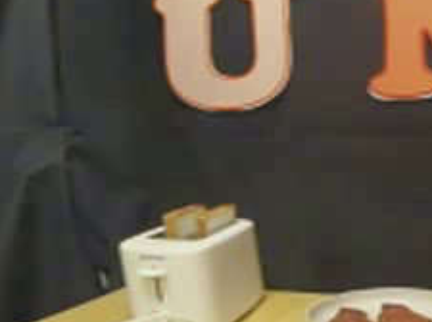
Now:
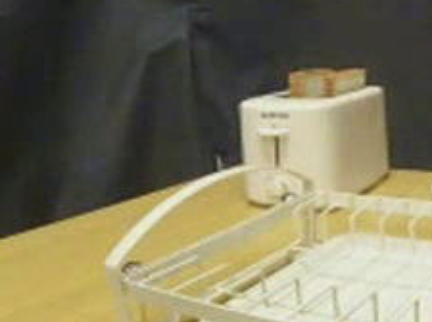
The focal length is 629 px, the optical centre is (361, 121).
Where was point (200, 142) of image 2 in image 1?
[82, 264]
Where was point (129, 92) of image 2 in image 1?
[8, 211]
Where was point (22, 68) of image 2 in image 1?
out of view
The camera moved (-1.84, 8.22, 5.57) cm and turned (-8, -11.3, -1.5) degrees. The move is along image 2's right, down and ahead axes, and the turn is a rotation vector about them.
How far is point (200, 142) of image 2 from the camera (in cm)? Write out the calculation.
Same point in image 1: (82, 264)
Lens distortion: too large to triangulate
Estimated depth ~ 111.1 cm
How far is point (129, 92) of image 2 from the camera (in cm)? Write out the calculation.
Same point in image 1: (8, 211)
Lens distortion: too large to triangulate
Estimated depth ~ 105.5 cm
